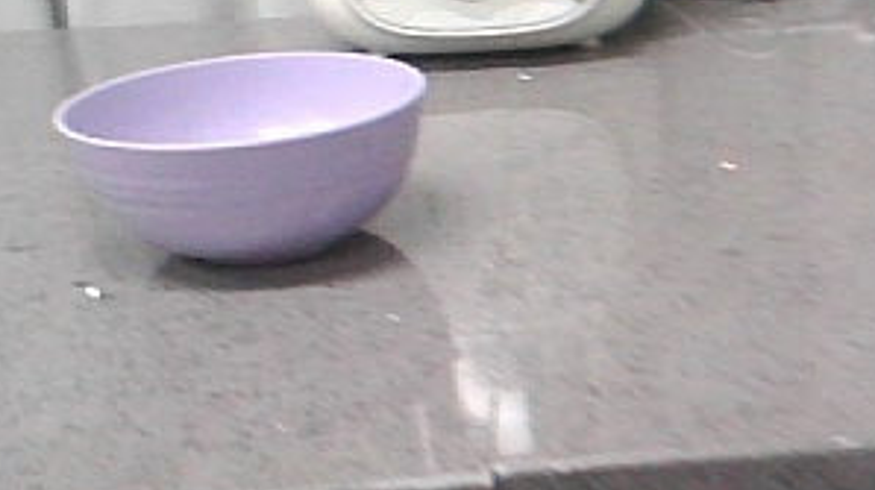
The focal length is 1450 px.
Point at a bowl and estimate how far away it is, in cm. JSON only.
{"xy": [265, 156], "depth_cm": 49.5}
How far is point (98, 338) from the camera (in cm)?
49.1
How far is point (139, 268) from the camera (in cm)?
55.0
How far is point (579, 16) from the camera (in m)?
0.806
